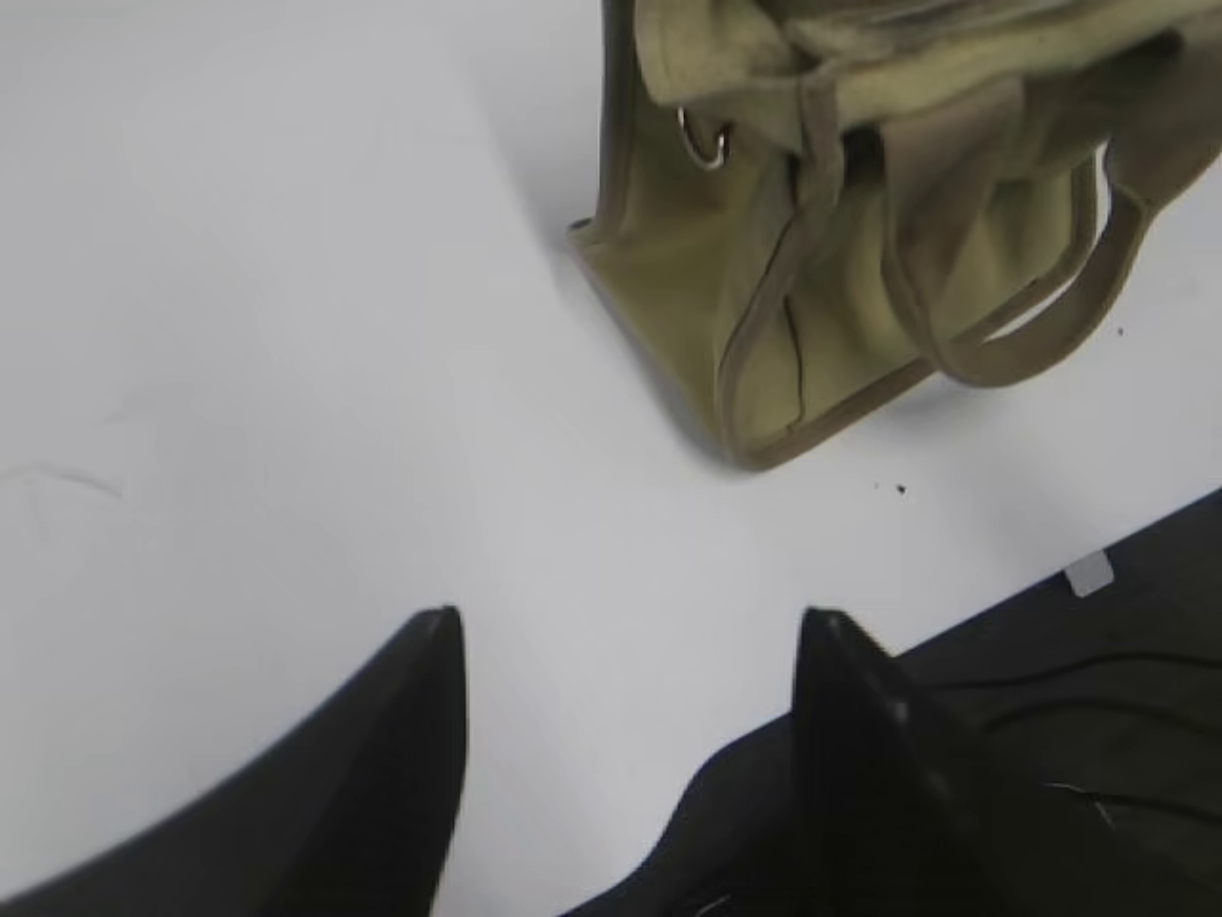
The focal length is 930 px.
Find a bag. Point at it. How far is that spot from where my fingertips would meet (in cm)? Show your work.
Where the fingertips would meet: pixel (633, 685), depth ≈ 12.0 cm
Bag: pixel (850, 182), depth ≈ 25.7 cm
Ahead = object depth - fingertip depth = 25.7 - 12.0 = 13.7 cm
Right of the fingertips ≈ 6.2 cm
Down from the fingertips ≈ -10.1 cm
Total distance = √(ahead² + right² + down²) = √(13.7² + 6.2² + (-10.1)²) = 18.1 cm
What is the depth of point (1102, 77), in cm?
27.9
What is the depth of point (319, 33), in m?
0.475
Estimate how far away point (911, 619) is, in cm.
35.8
